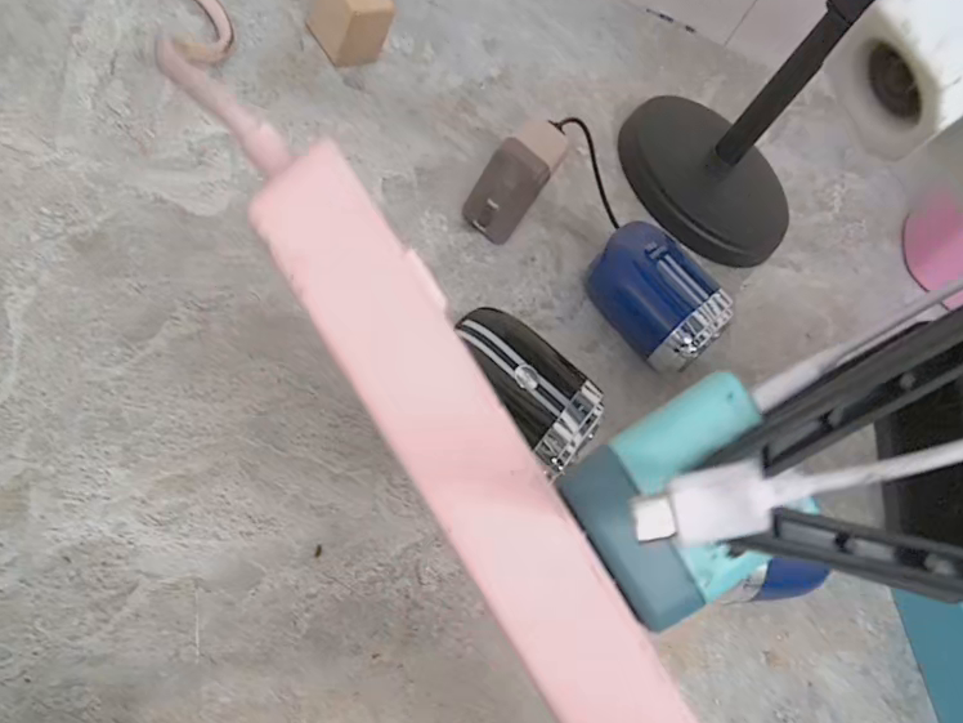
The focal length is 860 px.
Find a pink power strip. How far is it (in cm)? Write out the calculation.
Position in the image: (488, 526)
Endpoints: (498, 624), (599, 563)
Apparent span = √((599 - 498)² + (624 - 563)²) = 118 px
Real span ≈ 2.6 cm
Depth = focal length × real span / apparent span = 860 × 2.6 / 118 = 18.9 cm
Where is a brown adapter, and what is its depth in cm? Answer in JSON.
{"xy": [507, 173], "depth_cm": 39.2}
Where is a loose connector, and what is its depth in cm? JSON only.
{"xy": [702, 513], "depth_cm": 18.3}
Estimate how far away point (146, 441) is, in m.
0.28
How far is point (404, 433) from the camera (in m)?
0.20
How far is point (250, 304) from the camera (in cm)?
32.4
